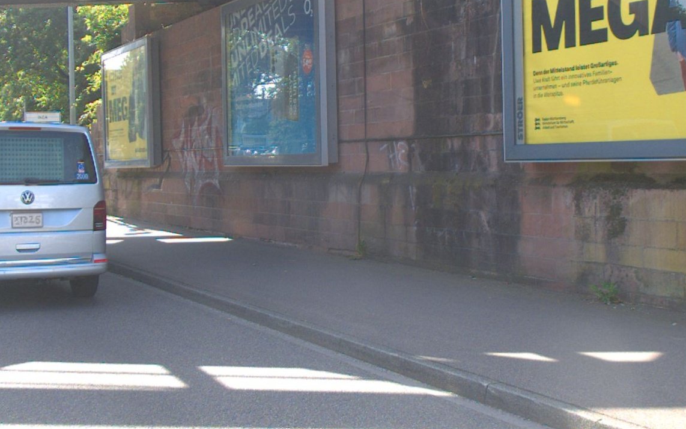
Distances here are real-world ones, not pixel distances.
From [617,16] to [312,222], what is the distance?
6908 mm

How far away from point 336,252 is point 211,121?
4.79 m

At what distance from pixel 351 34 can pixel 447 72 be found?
2.44m

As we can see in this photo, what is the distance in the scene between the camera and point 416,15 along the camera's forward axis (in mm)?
12490

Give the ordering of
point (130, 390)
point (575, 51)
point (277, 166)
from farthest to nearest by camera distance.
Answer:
point (277, 166) → point (575, 51) → point (130, 390)

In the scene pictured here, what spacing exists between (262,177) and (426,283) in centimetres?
602

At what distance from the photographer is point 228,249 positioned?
1598cm

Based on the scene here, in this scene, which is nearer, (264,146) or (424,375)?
(424,375)

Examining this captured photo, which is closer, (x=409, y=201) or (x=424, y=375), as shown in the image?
(x=424, y=375)

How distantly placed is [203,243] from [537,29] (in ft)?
28.6

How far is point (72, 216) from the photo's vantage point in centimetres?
1012

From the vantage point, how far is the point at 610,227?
9.61 meters

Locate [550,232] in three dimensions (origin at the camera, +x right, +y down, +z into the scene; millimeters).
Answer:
(2215, 179, 10367)

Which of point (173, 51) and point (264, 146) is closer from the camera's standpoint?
point (264, 146)

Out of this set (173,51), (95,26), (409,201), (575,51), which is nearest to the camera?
(575,51)

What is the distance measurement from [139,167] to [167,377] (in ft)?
52.0

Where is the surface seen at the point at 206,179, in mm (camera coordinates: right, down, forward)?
(-2649, -647, 18764)

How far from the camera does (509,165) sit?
11.1 metres

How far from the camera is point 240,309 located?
32.7 ft

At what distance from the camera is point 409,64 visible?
12.6m

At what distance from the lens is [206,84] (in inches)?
702

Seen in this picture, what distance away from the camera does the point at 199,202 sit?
1906 centimetres

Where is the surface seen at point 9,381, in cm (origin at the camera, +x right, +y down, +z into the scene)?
(-237, 113, 698)
